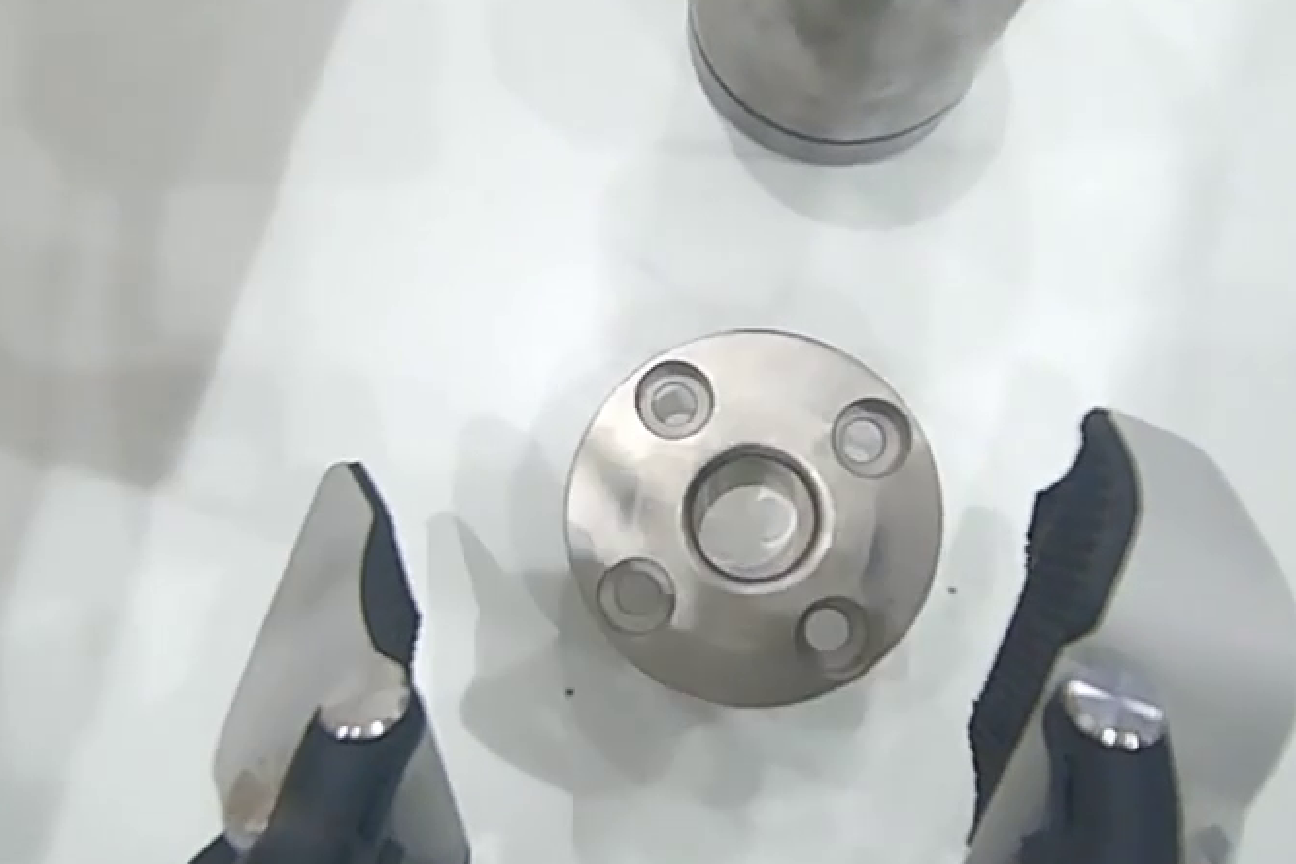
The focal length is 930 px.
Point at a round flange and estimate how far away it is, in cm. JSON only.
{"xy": [750, 490], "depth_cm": 12.8}
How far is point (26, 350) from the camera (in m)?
0.163
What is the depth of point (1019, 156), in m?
0.162
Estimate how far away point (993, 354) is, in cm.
16.1
